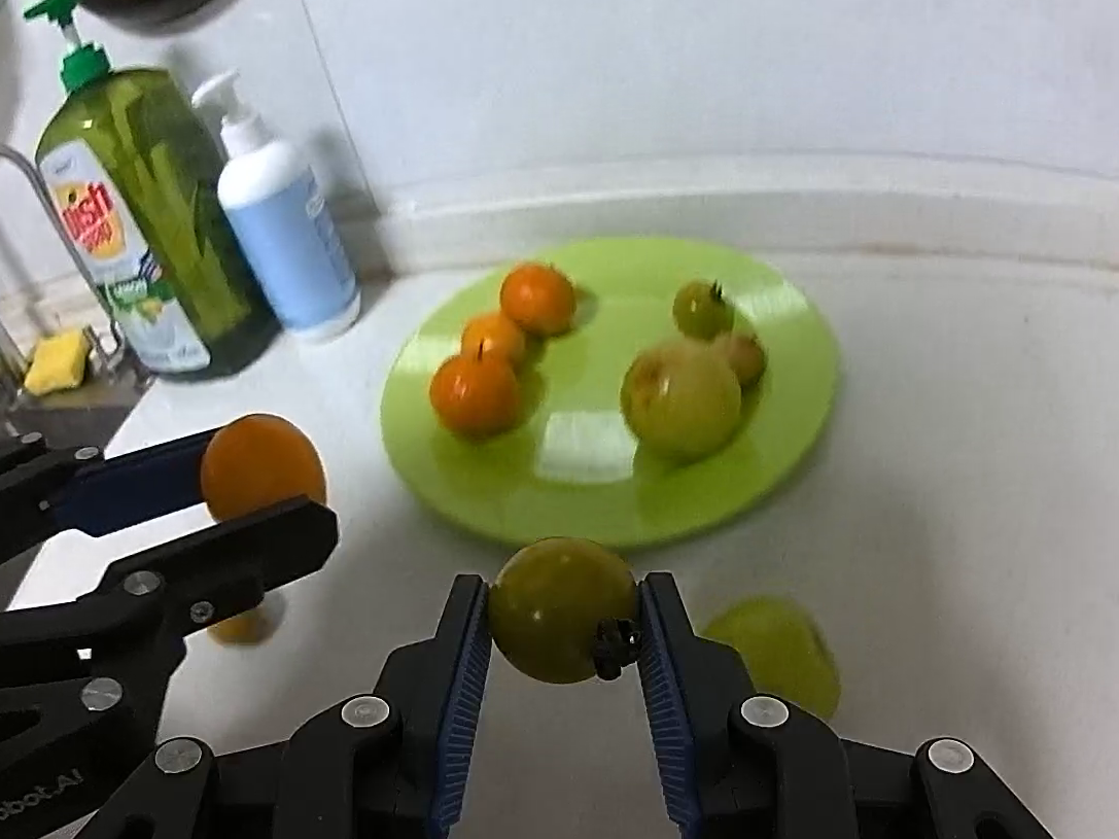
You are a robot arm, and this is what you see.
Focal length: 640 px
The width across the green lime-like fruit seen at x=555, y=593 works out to 0.8 inches.
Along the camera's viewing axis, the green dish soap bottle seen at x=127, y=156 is 11.1 inches out.
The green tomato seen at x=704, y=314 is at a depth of 12.0 inches.
